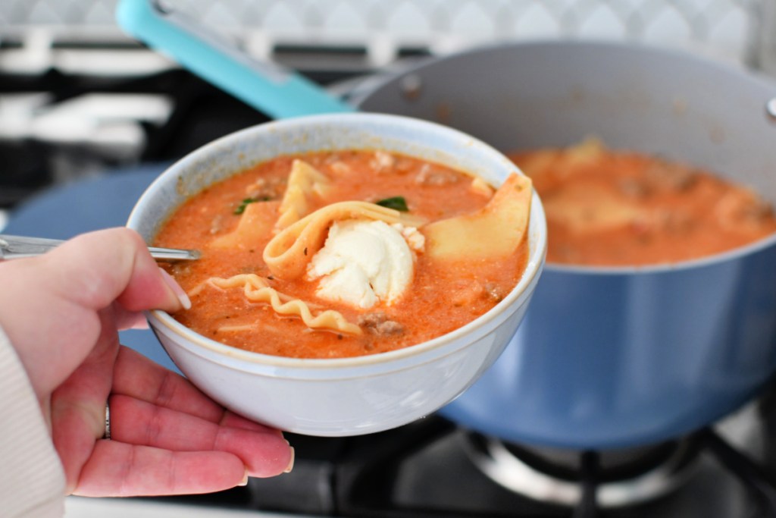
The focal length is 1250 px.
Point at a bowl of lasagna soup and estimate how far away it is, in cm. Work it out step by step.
Pixel: (342, 268)
Endpoints: (150, 312), (544, 250)
Apparent span = sqrt((544 - 150)^2 + (312 - 250)^2) = 399 px
Physical span: about 15.7 cm
Depth = focal length * physical span / apparent span = 1250 * 15.7 / 399 = 49.2 cm
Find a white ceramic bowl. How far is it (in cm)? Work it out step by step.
Pixel: (342, 378)
Endpoints: (208, 144), (438, 409)
Apparent span = sqrt((438 - 208)^2 + (409 - 144)^2) = 351 px
Physical span: about 12.9 cm
Depth = focal length * physical span / apparent span = 1250 * 12.9 / 351 = 45.9 cm
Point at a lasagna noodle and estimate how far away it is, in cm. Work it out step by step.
Pixel: (283, 304)
Endpoints: (211, 278), (361, 332)
Apparent span = sqrt((361 - 211)^2 + (332 - 278)^2) = 159 px
Physical span: about 6.0 cm
Depth = focal length * physical span / apparent span = 1250 * 6.0 / 159 = 47.2 cm
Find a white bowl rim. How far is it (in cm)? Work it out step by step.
Pixel: (368, 358)
Endpoints: (148, 312), (546, 243)
Apparent span = sqrt((546 - 148)^2 + (312 - 243)^2) = 404 px
Physical span: about 14.4 cm
Depth = focal length * physical span / apparent span = 1250 * 14.4 / 404 = 44.6 cm
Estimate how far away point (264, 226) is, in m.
0.52
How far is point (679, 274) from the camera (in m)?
0.60
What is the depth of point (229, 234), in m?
0.52
